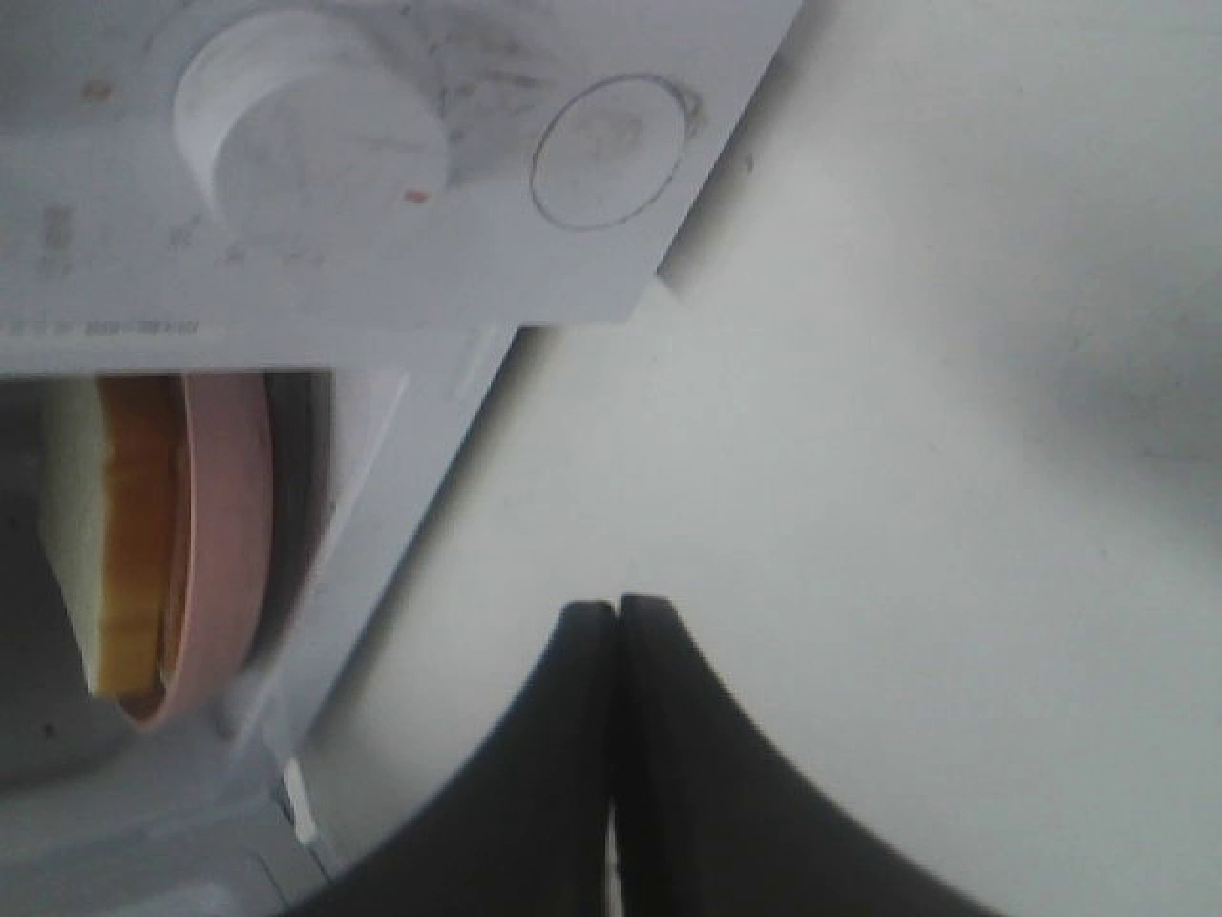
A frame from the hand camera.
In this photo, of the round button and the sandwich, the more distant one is the sandwich.
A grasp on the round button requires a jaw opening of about 35mm.
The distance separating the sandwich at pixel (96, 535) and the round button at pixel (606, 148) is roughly 234mm.
